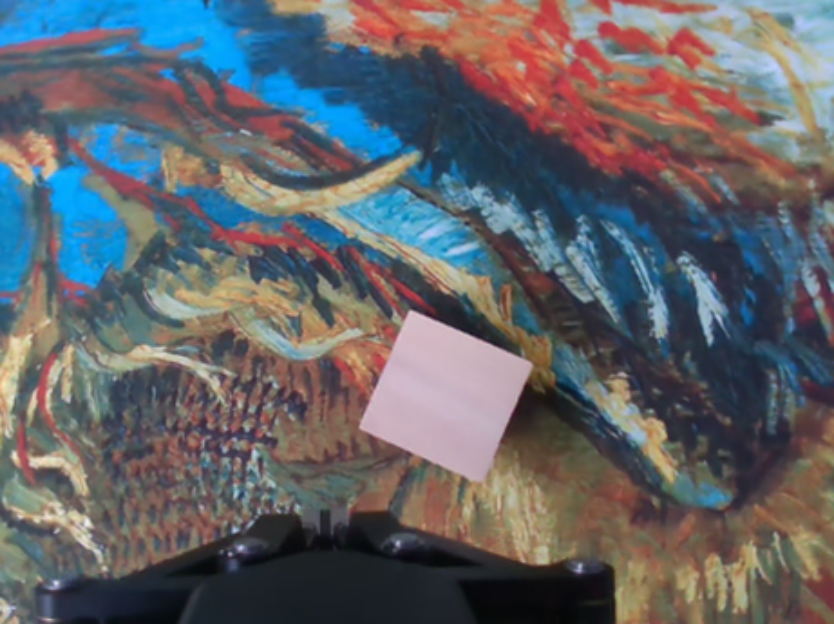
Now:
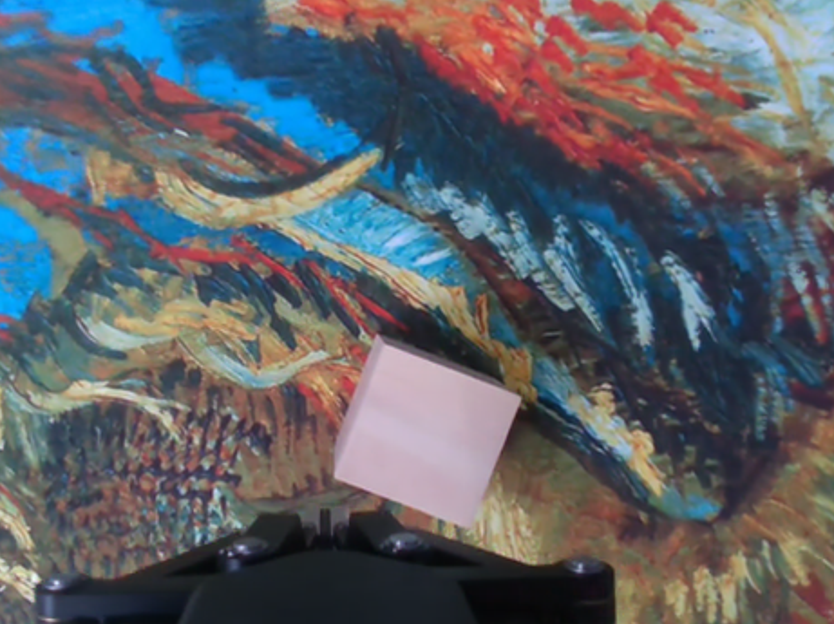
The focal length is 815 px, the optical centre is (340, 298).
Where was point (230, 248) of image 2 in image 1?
[281, 233]
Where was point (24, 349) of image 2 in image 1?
[96, 314]
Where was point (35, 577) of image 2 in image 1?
[87, 522]
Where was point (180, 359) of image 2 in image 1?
[230, 329]
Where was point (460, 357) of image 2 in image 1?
[484, 340]
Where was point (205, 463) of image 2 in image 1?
[246, 426]
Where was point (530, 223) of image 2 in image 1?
[554, 221]
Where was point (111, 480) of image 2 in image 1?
[162, 435]
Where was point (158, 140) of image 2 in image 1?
[225, 138]
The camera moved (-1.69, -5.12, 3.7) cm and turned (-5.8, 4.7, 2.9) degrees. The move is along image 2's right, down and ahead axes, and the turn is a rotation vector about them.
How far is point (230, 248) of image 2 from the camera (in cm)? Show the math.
Same point in image 1: (281, 233)
Lens distortion: small
Without the rotation = (281, 233) rotated by (5.8, -4.7, -2.9) degrees = (207, 153)
Disparity in y = 153 − 248 = -95 px
Pixels from centre = 153 − 298 = -145 px
Depth = (focal length × move down − pixels from centre × move ahead) ÷ disparity = (815 × (-5.12) − (-145) × 3.7) ÷ (-95) = (-4172.8 − (-536.5)) ÷ (-95) = -3636.3 ÷ (-95) = 38.3 cm
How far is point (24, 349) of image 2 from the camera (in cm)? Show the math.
Same point in image 1: (96, 314)
Lens distortion: small
Without the rotation = (96, 314) rotated by (5.8, -4.7, -2.9) degrees = (19, 245)
Disparity in y = 245 − 349 = -104 px
Pixels from centre = 245 − 298 = -53 px
Depth = (focal length × move down − pixels from centre × move ahead) ÷ disparity = (815 × (-5.12) − (-53) × 3.7) ÷ (-104) = (-4172.8 − (-196.1)) ÷ (-104) = -3976.7 ÷ (-104) = 38.2 cm
